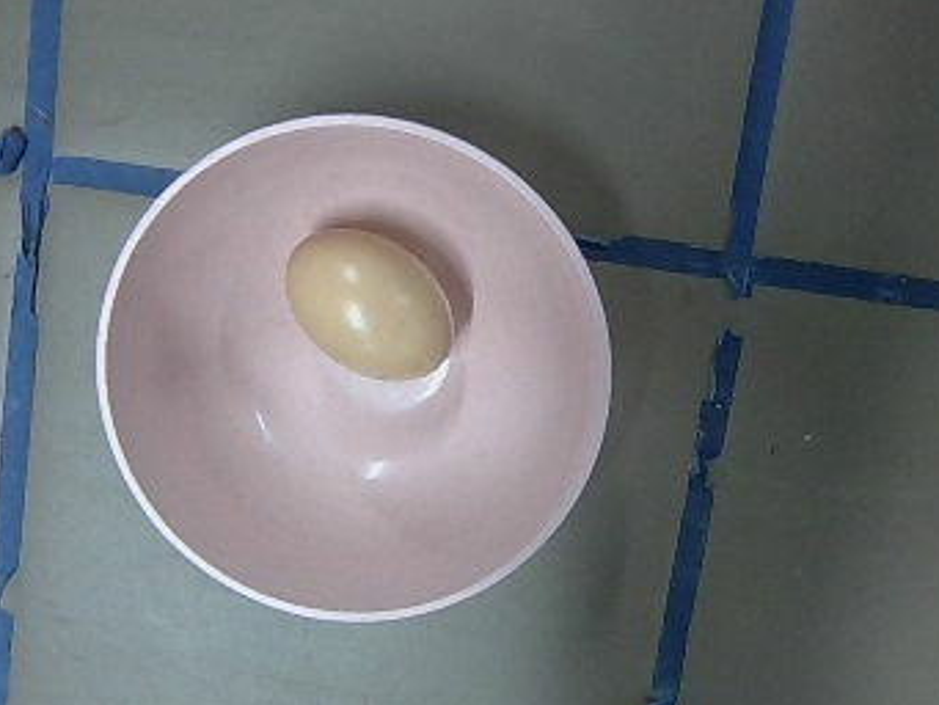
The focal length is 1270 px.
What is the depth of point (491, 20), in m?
0.41
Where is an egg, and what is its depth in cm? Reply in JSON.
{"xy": [367, 298], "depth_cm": 39.7}
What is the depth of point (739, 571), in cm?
44.3
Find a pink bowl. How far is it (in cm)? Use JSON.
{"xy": [348, 497], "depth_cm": 43.0}
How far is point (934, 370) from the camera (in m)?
0.43
